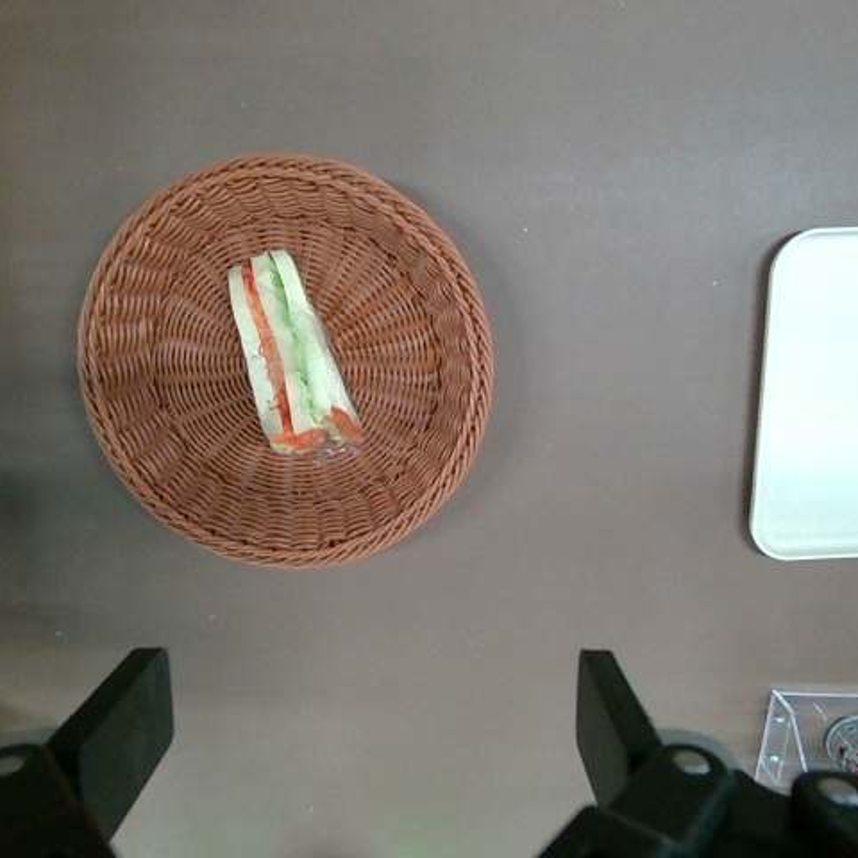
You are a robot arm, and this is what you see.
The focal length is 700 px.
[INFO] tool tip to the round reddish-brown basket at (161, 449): 42.0 centimetres
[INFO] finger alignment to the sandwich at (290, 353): 7.7 centimetres to the left / 5.9 centimetres up
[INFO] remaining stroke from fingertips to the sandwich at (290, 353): 29.6 centimetres
